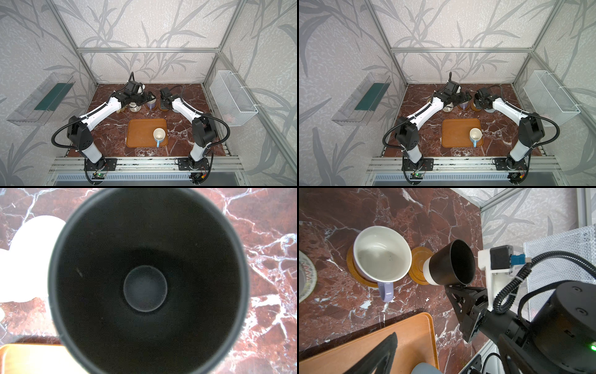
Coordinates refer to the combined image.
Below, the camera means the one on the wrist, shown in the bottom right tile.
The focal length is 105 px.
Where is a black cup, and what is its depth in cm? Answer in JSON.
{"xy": [450, 264], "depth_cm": 19.0}
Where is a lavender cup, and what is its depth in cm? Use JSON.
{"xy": [382, 254], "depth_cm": 24.8}
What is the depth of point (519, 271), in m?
0.15
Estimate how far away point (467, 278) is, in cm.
24.5
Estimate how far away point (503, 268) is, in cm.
14.8
